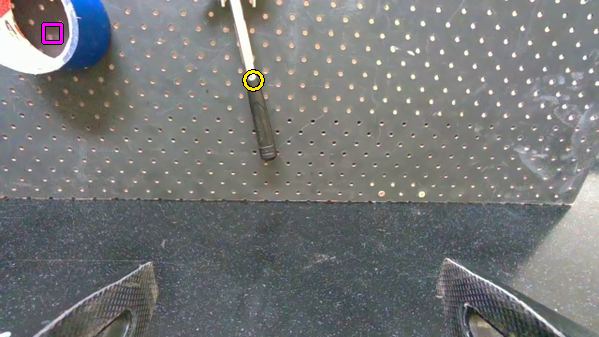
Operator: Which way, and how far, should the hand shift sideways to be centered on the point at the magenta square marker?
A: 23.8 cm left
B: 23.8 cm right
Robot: A
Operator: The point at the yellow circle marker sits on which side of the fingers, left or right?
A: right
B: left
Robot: B
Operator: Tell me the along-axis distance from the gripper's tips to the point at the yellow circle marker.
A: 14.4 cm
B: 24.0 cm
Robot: B
